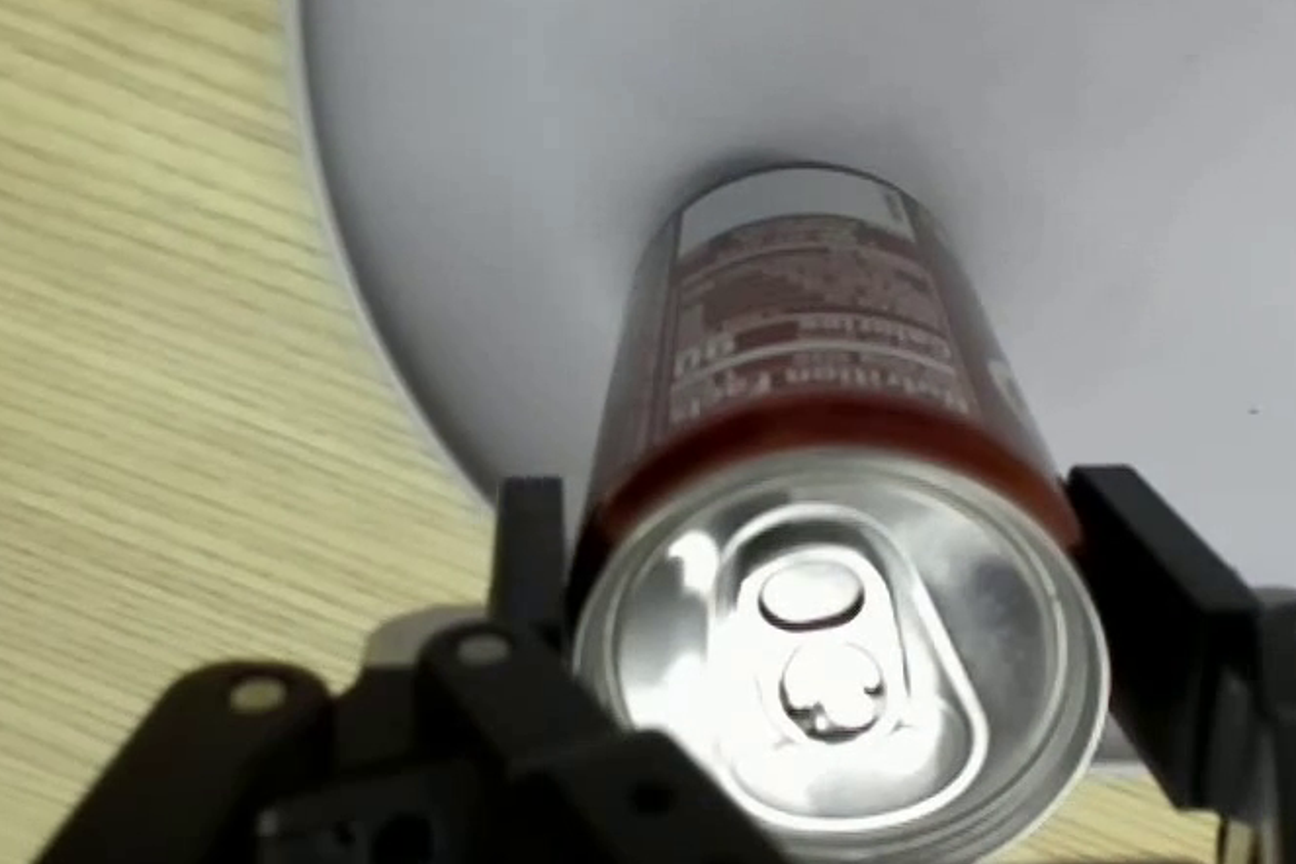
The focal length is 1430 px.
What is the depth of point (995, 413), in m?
0.153
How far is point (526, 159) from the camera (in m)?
0.237
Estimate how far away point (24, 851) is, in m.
0.316
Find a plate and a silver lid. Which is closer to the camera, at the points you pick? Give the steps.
Plate: at (1287, 0), depth ≈ 21.8 cm
Silver lid: at (843, 622), depth ≈ 14.6 cm
Comparison: 14.6 < 21.8
Answer: silver lid
